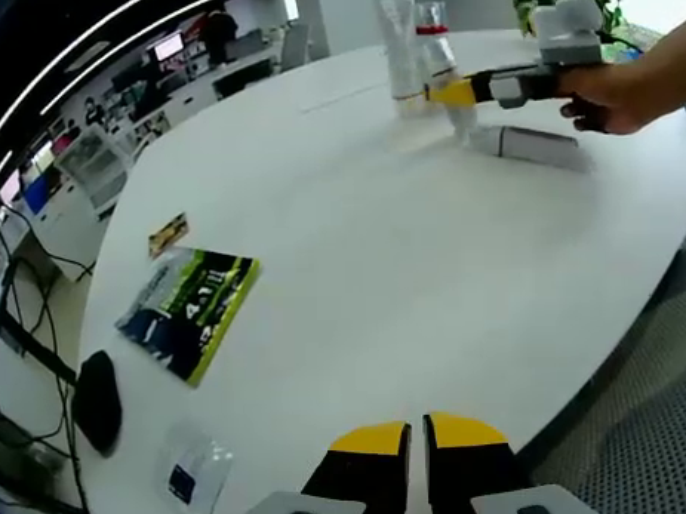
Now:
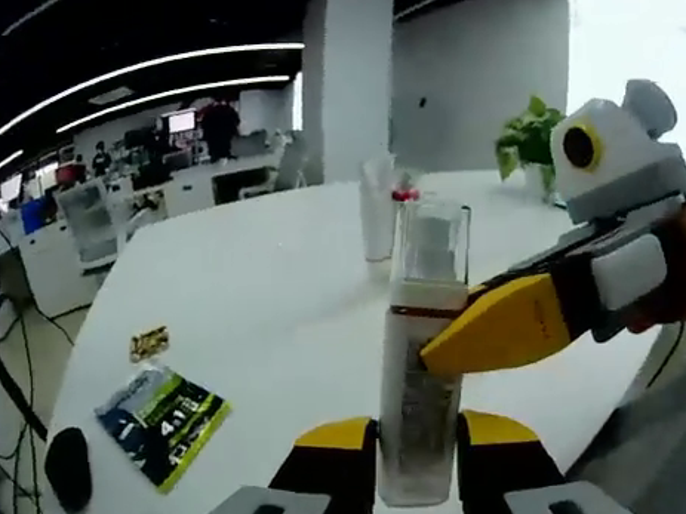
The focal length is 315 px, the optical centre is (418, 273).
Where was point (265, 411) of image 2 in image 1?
[301, 259]
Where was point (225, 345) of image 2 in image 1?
[250, 208]
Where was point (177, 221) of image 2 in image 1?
[183, 125]
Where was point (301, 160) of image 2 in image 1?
[305, 43]
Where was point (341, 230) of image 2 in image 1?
[360, 85]
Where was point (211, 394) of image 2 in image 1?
[238, 258]
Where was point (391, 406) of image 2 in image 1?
moved
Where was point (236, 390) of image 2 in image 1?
[266, 247]
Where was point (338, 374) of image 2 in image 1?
[380, 206]
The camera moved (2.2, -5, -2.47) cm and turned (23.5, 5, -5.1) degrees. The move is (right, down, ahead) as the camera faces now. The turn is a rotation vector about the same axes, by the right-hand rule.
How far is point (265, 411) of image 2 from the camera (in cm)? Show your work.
Same point in image 1: (301, 259)
Lens distortion: too large to triangulate
Estimated depth ≈ 24.1 cm
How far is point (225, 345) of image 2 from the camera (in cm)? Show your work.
Same point in image 1: (250, 208)
Lens distortion: too large to triangulate
Estimated depth ≈ 31.4 cm
